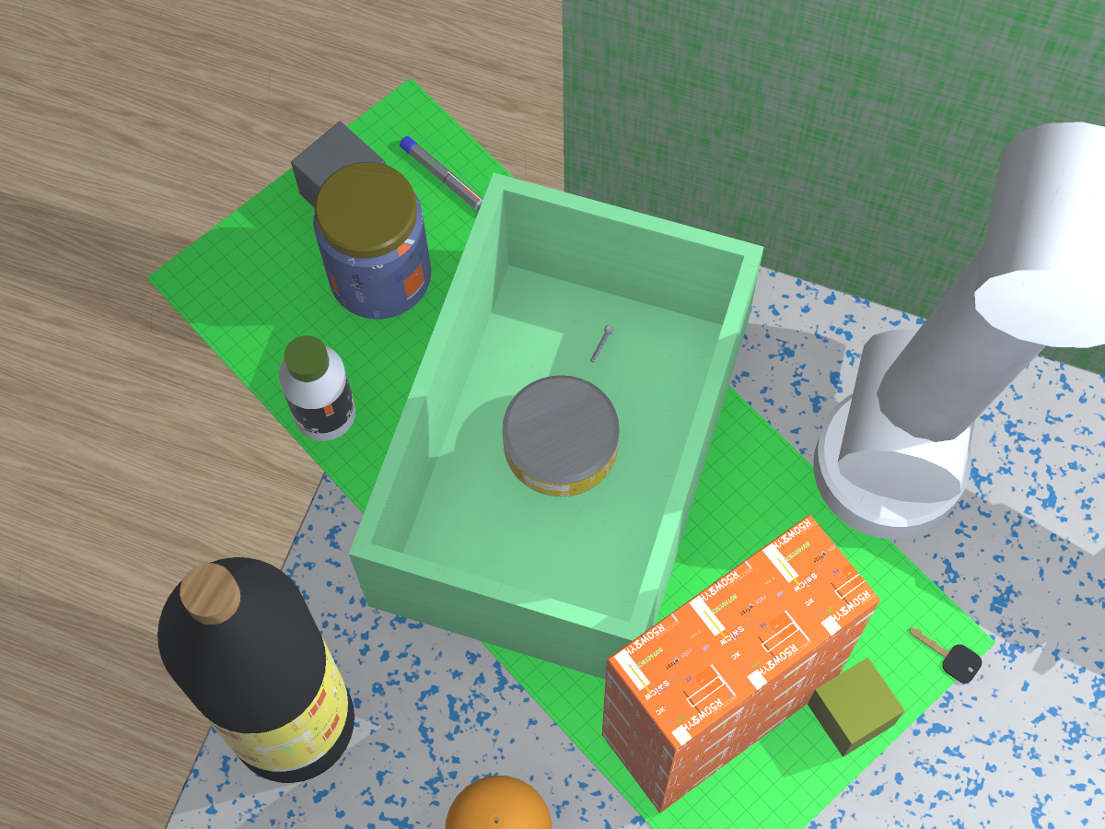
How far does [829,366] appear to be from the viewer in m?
1.353

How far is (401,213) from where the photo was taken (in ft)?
4.191

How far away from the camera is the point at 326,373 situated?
1257mm

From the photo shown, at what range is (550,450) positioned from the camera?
1286 millimetres

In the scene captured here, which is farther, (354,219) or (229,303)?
(229,303)

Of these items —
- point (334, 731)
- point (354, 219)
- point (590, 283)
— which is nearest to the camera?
point (334, 731)

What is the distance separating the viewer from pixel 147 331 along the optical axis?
7.742 ft

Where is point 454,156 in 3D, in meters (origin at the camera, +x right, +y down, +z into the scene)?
(-0.078, -0.206, 1.425)

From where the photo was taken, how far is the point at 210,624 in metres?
0.974

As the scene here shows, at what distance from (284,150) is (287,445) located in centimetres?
43.7

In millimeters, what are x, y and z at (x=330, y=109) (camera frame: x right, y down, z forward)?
(-309, -424, 2488)

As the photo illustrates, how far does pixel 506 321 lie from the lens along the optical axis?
4.478ft

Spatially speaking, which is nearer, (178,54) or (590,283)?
(590,283)

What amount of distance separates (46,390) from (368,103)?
591 millimetres

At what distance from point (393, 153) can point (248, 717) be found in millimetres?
539

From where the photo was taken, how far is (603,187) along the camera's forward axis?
6.275 ft

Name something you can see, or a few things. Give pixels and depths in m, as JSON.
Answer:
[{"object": "bottle", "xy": [257, 668], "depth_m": 1.010}, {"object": "key", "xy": [954, 659], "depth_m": 1.260}]

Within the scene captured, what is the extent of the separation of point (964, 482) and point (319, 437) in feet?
1.545
